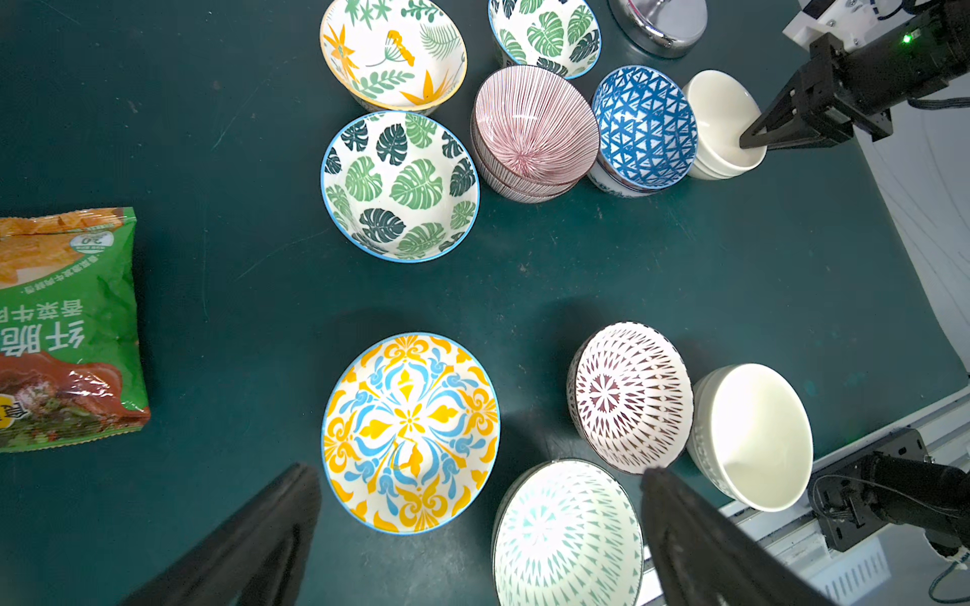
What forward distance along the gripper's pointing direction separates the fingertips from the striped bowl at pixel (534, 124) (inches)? ~11.9 in.
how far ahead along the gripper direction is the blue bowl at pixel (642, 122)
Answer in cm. ~34.0 cm.
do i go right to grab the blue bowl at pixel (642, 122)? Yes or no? Yes.
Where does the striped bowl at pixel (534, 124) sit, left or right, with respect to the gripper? Right.
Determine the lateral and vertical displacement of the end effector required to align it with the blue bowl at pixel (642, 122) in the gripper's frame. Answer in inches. Right by 6.9 in / up by 3.0 in.
